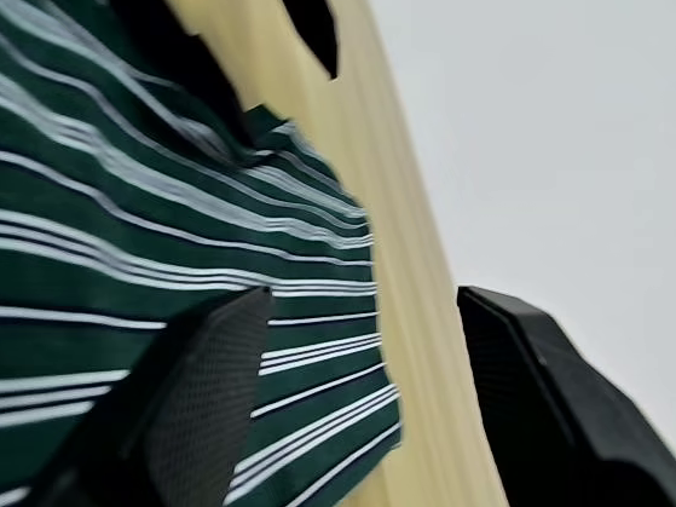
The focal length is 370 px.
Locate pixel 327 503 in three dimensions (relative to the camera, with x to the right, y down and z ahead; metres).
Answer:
(-0.006, 0.144, 0.205)

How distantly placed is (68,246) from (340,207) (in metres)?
0.246

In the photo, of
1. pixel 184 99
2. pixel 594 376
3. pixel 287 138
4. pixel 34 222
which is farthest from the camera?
pixel 287 138

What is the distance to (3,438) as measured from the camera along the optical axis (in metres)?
0.111

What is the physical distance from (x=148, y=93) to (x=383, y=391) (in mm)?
270

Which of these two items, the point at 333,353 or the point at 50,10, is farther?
the point at 333,353

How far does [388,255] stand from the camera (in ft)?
1.437

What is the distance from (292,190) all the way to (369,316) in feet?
0.444

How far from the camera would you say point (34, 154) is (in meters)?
0.144

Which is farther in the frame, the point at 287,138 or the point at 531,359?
the point at 287,138

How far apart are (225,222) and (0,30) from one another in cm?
12.4

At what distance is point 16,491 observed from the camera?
10.8cm

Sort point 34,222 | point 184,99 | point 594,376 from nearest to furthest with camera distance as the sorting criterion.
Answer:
1. point 594,376
2. point 34,222
3. point 184,99

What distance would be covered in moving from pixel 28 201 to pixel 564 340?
176 mm

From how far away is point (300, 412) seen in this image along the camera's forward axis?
215mm

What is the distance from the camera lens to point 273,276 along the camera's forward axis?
246 millimetres

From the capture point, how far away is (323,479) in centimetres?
21.0

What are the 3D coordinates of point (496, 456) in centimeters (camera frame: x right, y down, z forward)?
(3.1, 4.0, 7.2)

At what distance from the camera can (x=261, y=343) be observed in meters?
0.094

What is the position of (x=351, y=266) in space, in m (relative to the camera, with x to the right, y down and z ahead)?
(0.013, 0.013, 0.344)

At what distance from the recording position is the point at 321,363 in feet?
0.825

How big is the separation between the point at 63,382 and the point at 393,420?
0.248m

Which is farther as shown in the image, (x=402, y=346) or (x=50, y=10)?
(x=402, y=346)
